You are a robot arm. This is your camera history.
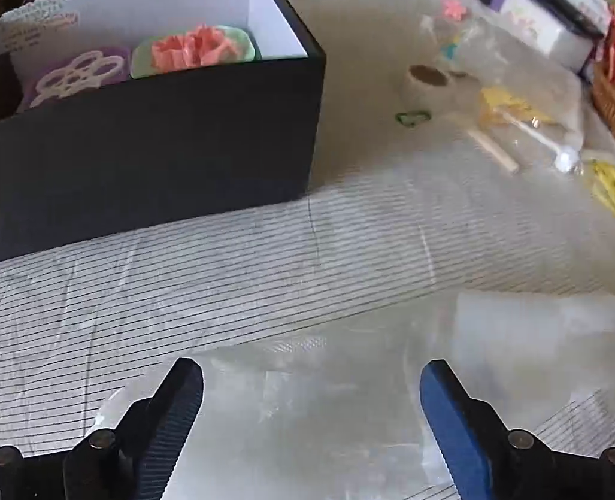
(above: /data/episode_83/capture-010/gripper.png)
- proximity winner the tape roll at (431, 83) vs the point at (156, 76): The point at (156, 76).
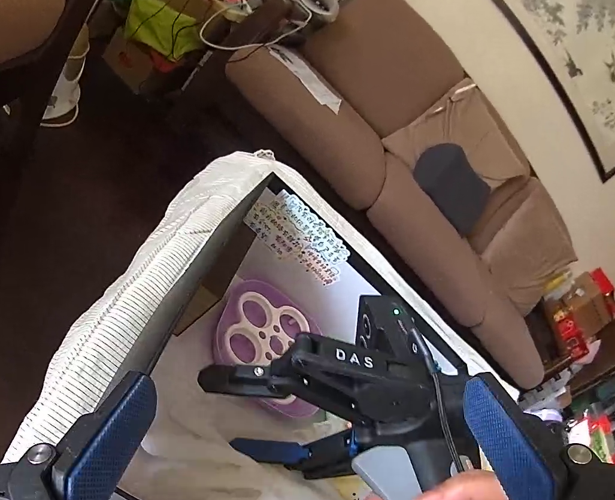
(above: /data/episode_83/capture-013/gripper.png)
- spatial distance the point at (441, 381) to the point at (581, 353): 262 cm.
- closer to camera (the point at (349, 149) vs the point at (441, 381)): The point at (441, 381).
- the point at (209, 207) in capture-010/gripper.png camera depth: 25 cm.
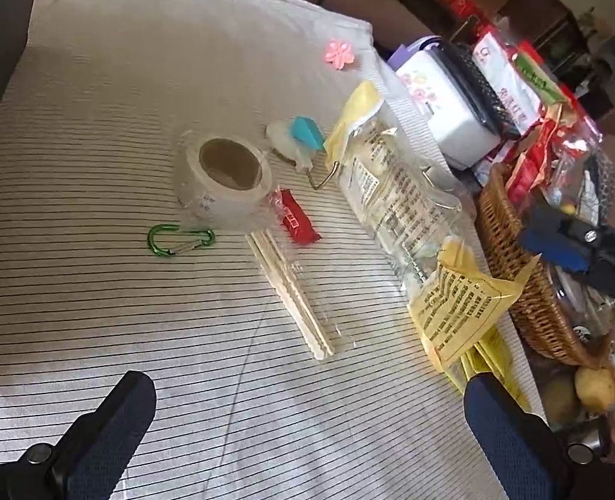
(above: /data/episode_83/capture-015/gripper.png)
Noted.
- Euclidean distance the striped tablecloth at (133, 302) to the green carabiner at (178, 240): 5 cm.
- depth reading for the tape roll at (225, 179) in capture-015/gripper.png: 22 cm.
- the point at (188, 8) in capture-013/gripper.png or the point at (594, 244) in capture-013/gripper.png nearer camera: The point at (188, 8) in capture-013/gripper.png.
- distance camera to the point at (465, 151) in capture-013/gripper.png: 144 cm.
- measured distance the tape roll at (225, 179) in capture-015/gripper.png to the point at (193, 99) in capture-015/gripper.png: 11 cm.
